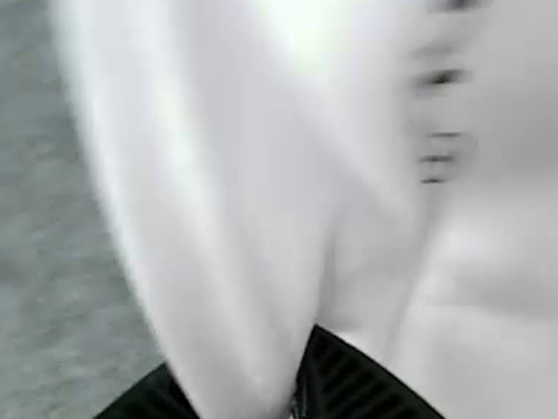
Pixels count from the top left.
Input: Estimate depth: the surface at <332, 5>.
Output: 11.7cm.
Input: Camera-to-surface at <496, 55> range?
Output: 12.1cm.
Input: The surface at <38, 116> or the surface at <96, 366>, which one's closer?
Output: The surface at <38, 116>.
